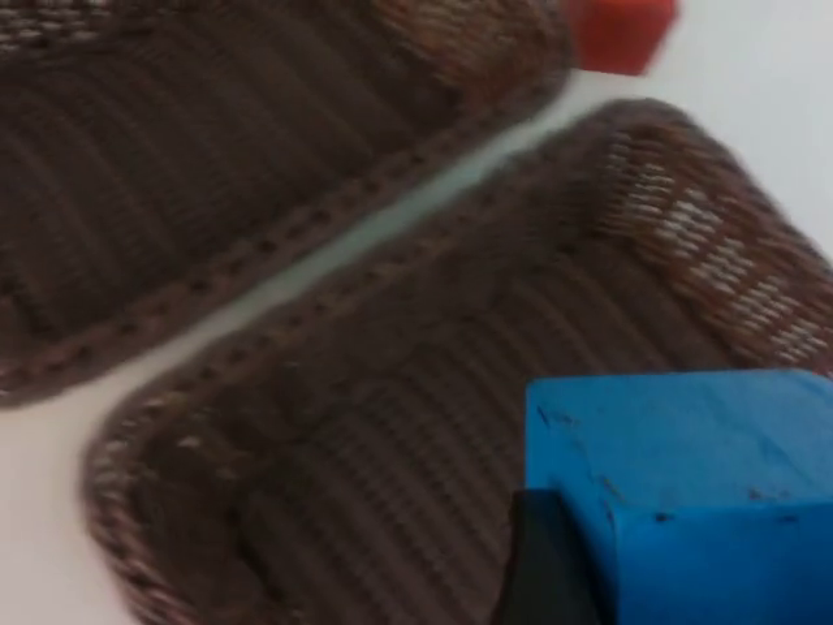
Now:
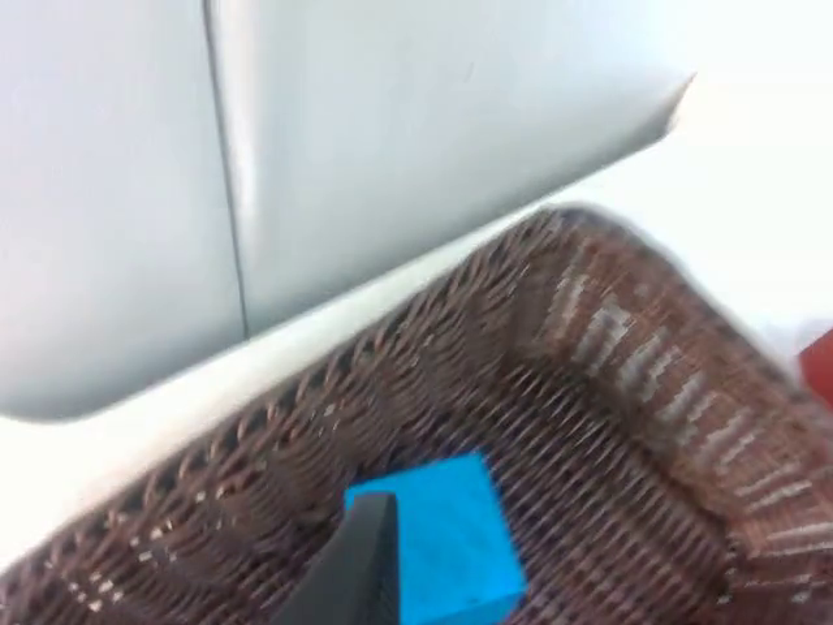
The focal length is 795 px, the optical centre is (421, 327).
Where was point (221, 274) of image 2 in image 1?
out of view
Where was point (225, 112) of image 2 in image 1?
out of view
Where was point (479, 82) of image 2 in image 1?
out of view
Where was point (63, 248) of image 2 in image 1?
out of view
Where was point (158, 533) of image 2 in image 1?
out of view
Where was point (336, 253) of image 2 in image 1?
out of view
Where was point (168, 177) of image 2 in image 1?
out of view
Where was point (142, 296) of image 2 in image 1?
out of view
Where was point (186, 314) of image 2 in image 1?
out of view
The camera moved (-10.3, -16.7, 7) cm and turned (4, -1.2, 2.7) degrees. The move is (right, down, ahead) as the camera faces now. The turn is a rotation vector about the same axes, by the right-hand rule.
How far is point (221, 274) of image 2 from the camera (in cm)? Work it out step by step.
Match in image 1: out of view, so can't triangulate
Depth by eye ~ 35.5 cm
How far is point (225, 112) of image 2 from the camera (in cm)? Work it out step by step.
Match in image 1: out of view, so can't triangulate
Depth by eye ~ 27.2 cm
